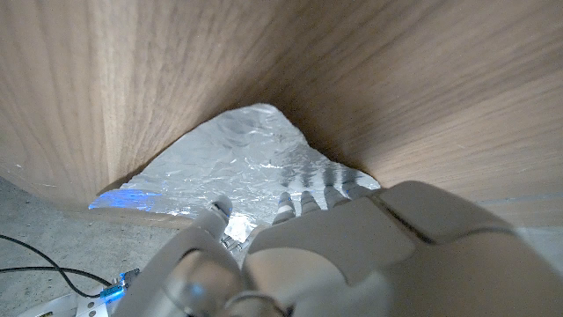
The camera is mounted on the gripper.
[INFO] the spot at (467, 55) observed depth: 7.0 centimeters.
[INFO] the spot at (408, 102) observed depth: 9.1 centimeters.
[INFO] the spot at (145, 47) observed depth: 7.6 centimeters.
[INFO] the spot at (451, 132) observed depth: 10.8 centimeters.
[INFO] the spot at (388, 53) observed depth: 7.2 centimeters.
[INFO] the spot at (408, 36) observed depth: 6.6 centimeters.
